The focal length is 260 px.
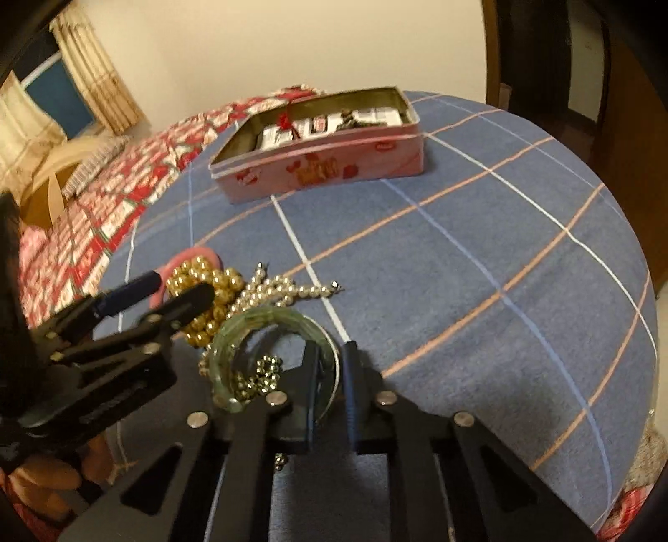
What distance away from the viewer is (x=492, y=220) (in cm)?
15.2

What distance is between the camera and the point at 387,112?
10.73 inches

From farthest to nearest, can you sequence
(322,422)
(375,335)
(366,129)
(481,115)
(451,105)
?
(451,105), (481,115), (366,129), (375,335), (322,422)

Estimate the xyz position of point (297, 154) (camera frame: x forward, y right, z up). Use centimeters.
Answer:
(19.3, -2.4, 10.8)

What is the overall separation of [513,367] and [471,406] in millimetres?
30

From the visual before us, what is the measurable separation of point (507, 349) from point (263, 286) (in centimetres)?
15.3

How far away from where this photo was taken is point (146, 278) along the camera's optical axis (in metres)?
0.162

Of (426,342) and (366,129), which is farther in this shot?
(366,129)

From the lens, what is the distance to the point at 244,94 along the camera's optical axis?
55.61 inches

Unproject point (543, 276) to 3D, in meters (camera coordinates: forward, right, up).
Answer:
(0.118, 0.137, 0.005)

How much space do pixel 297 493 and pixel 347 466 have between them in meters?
0.029

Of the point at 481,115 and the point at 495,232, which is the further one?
the point at 481,115

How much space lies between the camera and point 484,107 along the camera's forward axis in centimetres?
24.2

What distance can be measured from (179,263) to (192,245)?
0.023 meters

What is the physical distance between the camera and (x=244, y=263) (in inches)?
7.39

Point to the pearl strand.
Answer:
(284, 290)

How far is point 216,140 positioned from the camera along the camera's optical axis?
0.356m

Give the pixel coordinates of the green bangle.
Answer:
(234, 329)

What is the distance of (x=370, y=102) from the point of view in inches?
10.45
